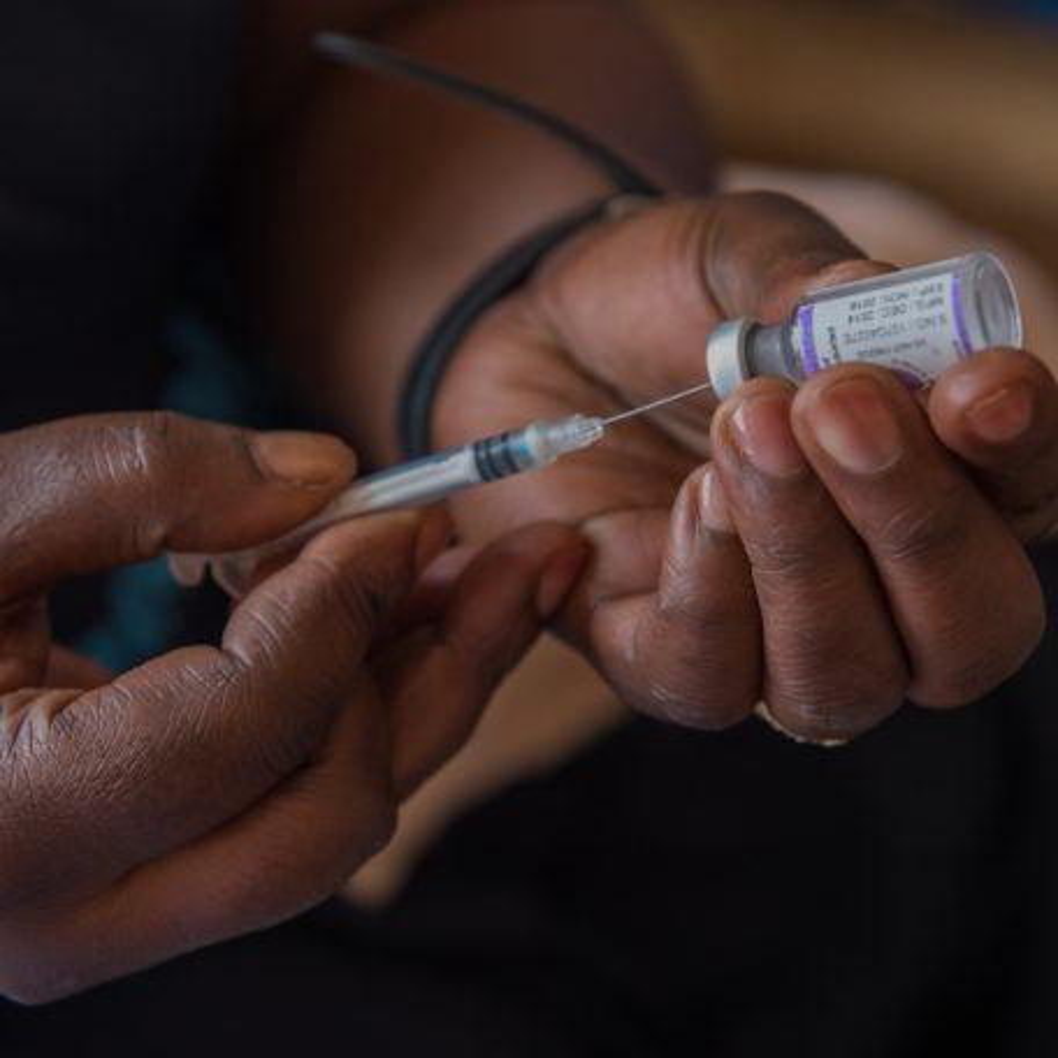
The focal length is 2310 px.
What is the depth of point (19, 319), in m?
0.46
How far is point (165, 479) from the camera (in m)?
0.39
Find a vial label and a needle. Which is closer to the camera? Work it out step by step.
Vial label: pixel (889, 328), depth: about 34.8 cm
Needle: pixel (657, 404), depth: about 39.3 cm
Compare the depths: 34.8 < 39.3
Closer: vial label
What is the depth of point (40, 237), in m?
0.46
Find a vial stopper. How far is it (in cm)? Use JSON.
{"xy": [727, 356], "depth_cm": 37.4}
